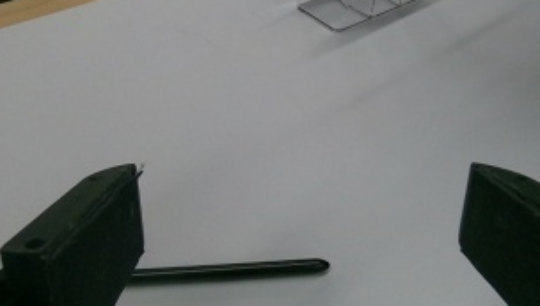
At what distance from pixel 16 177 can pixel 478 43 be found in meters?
0.373

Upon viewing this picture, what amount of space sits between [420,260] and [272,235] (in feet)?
0.256

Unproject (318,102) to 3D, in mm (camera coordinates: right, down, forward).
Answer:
(35, -37, 283)

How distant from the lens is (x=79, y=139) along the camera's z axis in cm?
25.0

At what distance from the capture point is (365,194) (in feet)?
0.752

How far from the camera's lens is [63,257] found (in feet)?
0.212

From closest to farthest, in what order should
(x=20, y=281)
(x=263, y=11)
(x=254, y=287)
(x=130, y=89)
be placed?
(x=20, y=281)
(x=254, y=287)
(x=130, y=89)
(x=263, y=11)

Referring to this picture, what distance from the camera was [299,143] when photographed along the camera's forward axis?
25.5cm

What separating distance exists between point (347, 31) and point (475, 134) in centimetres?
14.6

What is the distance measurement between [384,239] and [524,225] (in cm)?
14.9

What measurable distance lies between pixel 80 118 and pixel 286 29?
0.190 metres

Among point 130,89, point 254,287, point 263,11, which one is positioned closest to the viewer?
point 254,287

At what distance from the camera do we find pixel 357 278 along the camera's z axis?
0.636 ft

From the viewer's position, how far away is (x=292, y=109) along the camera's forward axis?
0.910 ft

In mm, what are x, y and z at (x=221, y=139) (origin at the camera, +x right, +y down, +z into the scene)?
(-32, -9, 255)

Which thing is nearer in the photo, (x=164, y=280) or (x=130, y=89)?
(x=164, y=280)

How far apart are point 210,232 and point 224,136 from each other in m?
0.073

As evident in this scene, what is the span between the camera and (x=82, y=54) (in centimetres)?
31.4

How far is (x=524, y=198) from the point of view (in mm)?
66

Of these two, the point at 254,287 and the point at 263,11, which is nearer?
the point at 254,287

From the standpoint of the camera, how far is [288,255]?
0.201 meters

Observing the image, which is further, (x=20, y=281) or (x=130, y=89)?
(x=130, y=89)

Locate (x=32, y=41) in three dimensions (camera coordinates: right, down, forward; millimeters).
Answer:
(-201, -94, 322)
